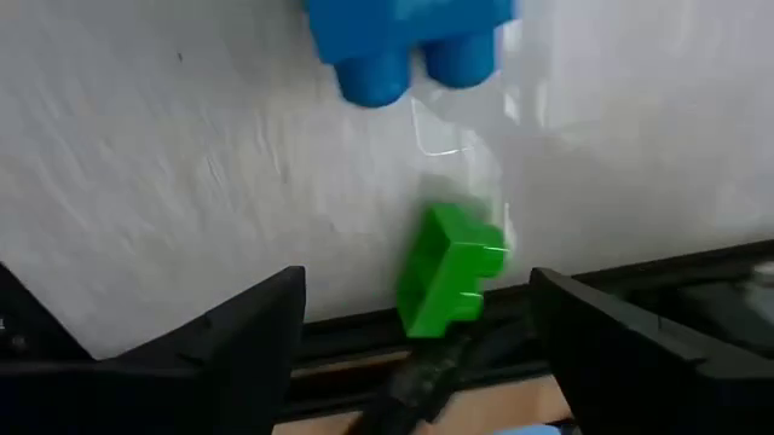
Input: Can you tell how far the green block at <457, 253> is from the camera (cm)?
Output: roughly 18.0 cm
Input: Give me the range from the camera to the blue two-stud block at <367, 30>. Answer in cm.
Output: roughly 12.3 cm
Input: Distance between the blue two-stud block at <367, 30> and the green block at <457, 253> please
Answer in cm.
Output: roughly 10.2 cm
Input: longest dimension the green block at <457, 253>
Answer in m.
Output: roughly 0.069 m
